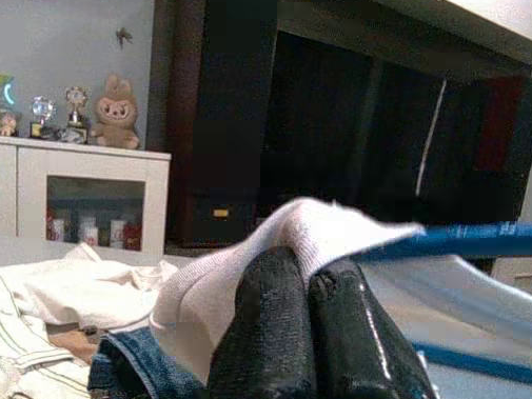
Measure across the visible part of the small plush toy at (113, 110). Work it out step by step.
True span ≈ 12.6 cm
Opposite edges: (96, 109), (136, 113)
Span in the image = √((136 - 96)² + (113 - 109)²) = 40 px
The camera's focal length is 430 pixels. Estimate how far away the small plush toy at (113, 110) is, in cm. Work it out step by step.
Distance = focal length × true span / span in the image = 430 × 12.6 / 40 = 135.4 cm
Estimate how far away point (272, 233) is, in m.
0.097
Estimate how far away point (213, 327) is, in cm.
11.5
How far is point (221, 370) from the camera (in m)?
0.063
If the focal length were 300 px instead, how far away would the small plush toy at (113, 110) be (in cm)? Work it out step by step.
Distance = focal length × true span / span in the image = 300 × 12.6 / 40 = 94.5 cm
